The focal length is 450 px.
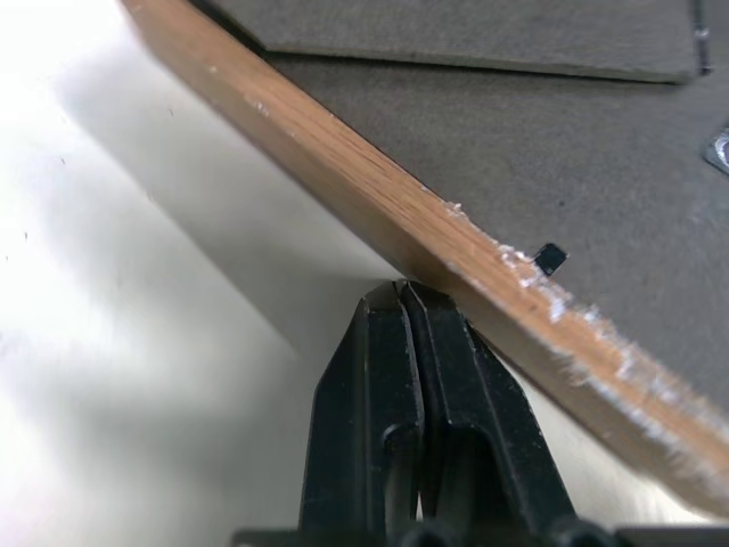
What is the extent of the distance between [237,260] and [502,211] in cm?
6.0

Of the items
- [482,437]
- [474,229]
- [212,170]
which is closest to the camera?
[482,437]

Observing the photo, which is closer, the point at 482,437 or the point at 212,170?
the point at 482,437

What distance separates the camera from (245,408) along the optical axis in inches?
3.62

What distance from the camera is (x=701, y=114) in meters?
0.117

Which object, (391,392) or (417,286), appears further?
(417,286)

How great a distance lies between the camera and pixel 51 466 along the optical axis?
86mm

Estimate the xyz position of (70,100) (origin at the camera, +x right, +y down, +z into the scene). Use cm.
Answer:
(-7.5, -4.4, 11.2)

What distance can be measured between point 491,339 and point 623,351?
2.4cm

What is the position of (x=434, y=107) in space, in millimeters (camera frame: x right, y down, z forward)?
(16, -37, 100)

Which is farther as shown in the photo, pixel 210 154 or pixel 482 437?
pixel 210 154

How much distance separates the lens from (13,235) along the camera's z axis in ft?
0.325

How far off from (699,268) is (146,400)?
124 millimetres

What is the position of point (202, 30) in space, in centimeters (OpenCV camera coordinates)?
(-3.4, -5.1, 9.3)

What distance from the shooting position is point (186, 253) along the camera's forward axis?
102 millimetres

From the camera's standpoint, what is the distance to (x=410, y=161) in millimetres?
99

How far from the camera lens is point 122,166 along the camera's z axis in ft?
0.353

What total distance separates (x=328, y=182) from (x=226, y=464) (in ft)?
0.198

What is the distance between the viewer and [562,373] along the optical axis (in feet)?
0.269

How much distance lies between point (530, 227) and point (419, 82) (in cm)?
4.0

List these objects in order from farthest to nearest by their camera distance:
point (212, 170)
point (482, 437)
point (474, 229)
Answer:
point (212, 170), point (474, 229), point (482, 437)

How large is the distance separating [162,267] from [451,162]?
0.069m

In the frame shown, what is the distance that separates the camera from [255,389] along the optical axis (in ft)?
0.307
